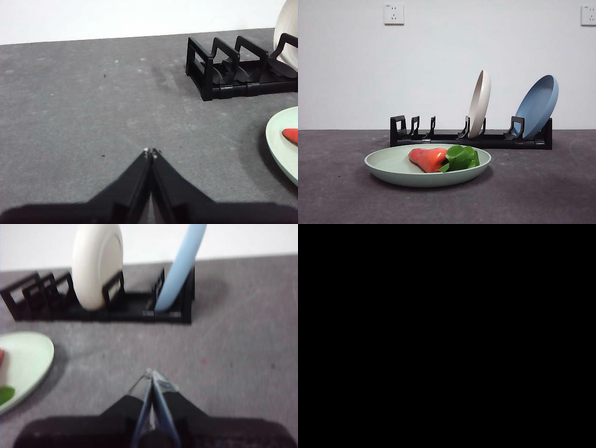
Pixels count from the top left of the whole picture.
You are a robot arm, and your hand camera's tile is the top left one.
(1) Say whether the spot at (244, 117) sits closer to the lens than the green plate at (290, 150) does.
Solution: No
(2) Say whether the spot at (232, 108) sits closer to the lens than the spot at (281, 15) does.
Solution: Yes
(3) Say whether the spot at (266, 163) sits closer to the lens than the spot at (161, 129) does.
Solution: Yes
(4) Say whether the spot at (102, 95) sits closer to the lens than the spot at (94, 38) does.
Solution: Yes
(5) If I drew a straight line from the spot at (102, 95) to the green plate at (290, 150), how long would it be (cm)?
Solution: I get 30.7 cm.
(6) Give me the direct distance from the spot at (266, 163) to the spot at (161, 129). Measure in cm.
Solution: 14.2 cm or so.
